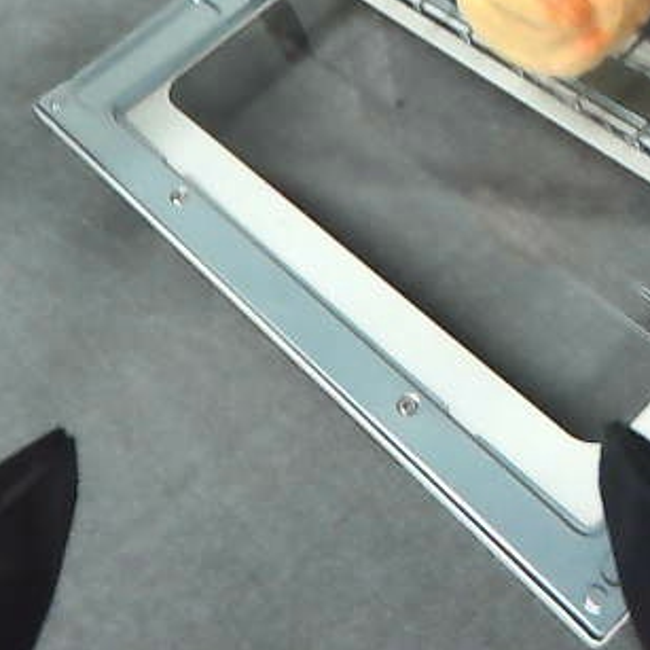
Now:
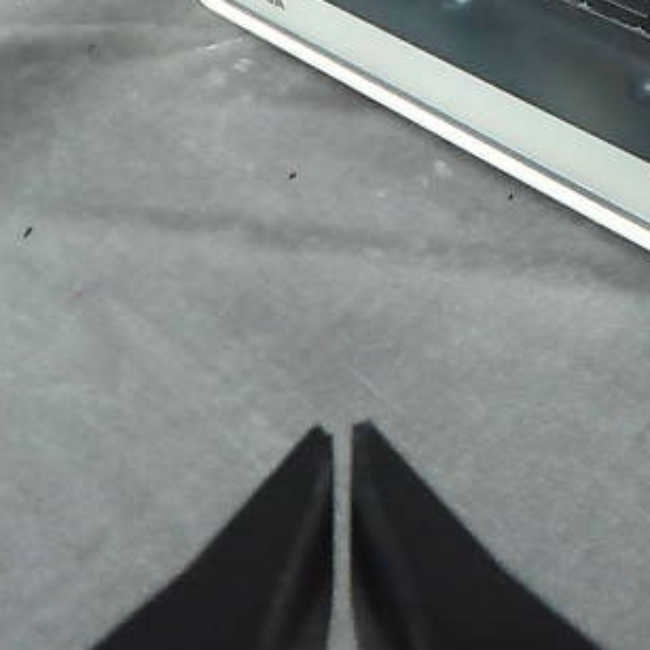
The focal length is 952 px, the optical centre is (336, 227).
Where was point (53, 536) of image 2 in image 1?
[142, 471]
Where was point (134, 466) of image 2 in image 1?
[226, 405]
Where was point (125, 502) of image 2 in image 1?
[216, 442]
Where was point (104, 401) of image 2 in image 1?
[197, 335]
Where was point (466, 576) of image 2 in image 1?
on the gripper
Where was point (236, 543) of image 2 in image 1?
on the gripper
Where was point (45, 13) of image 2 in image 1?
out of view
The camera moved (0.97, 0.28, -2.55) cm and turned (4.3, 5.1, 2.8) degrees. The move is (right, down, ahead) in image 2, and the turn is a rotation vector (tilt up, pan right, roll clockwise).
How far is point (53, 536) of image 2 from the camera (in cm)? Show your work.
In image 1: (142, 471)
Lens distortion: small
Corrected for the turn = (142, 471) rotated by (-4.3, -5.1, -2.8) degrees = (61, 567)
Disparity in y = 567 - 536 = 31 px
Pixels from centre = 567 - 227 = 340 px
Depth = (focal length * move down - pixels from centre * move ahead) / disparity = (952 * 0.28 - 340 * (-2.55)) / 31 = (266.56 - (-867)) / 31 = 1133.56 / 31 = 36.6 cm
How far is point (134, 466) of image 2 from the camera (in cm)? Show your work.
In image 1: (226, 405)
Lens distortion: small
Corrected for the turn = (226, 405) rotated by (-4.3, -5.1, -2.8) degrees = (147, 491)
Disparity in y = 491 - 466 = 25 px
Pixels from centre = 491 - 227 = 264 px
Depth = (focal length * move down - pixels from centre * move ahead) / disparity = (952 * 0.28 - 264 * (-2.55)) / 25 = (266.56 - (-673.2)) / 25 = 939.76 / 25 = 37.6 cm
